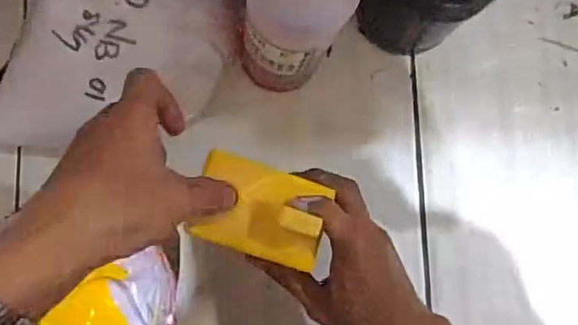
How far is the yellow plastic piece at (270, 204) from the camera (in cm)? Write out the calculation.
Edges: (205, 158), (332, 198)
True size ≈ 8.6 cm
Size in pixels = sqrt((332 - 205)^2 + (198 - 158)^2) = 133 px
Focal length ≈ 570 px
Depth = focal length * true size / size in pixels = 570 * 8.6 / 133 = 36.9 cm
